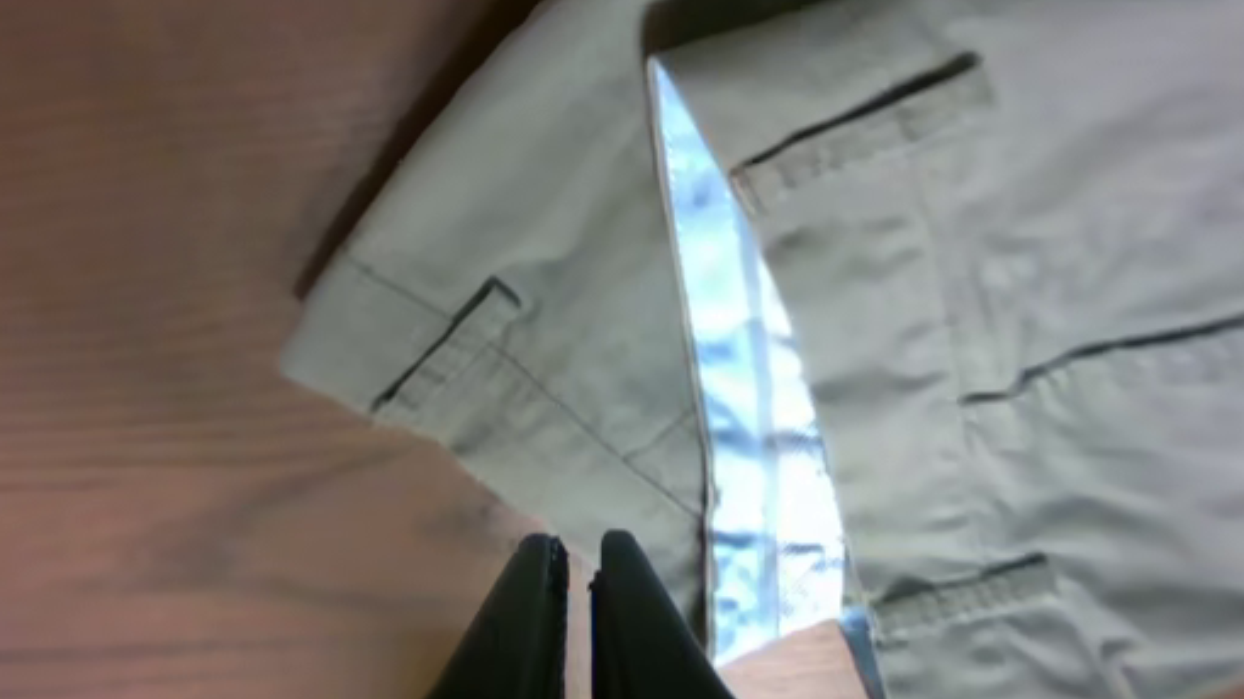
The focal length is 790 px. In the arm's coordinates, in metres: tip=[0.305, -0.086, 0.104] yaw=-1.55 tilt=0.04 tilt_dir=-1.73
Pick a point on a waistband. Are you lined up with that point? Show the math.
Waistband: pixel (748, 412)
Where the gripper would land: (543, 246)
Error right in the image ≈ 0.053 m
Error up in the image ≈ -0.047 m
Image right, in the arm's axes = (cos(yaw), sin(yaw)) = (cos(-1.55), sin(-1.55)) = (0.021, -1.000)
Image up, in the arm's axes = (-sin(yaw), cos(yaw)) = (1.000, 0.021)
Move = error right × image right + error up × image up = 0.053 × (0.021, -1.000) + (-0.047) × (1.000, 0.021) = (-0.046, -0.054) m
New position = tip + move = (0.305, -0.086) + (-0.046, -0.054) = (0.259, -0.140) m
Distance to move = √((-0.046)² + (-0.054)²) = 0.071 m
Lined up (within 0.02 m)? 0.071 ≥ 0.02, so no
